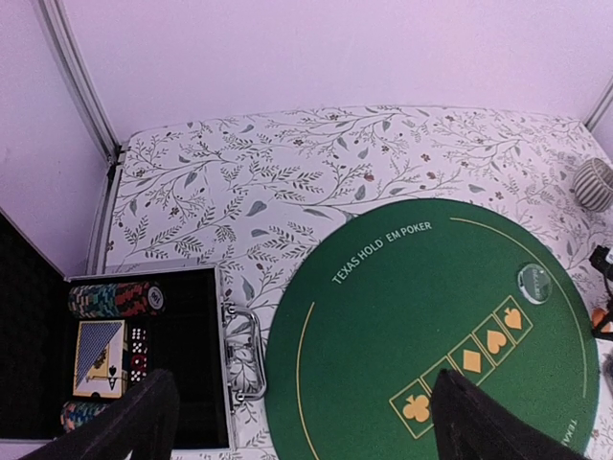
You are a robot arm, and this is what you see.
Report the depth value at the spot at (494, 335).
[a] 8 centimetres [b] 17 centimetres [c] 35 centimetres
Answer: c
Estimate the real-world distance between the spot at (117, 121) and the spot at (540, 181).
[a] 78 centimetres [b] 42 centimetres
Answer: a
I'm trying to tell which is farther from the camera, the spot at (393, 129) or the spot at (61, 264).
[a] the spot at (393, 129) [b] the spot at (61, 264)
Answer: a
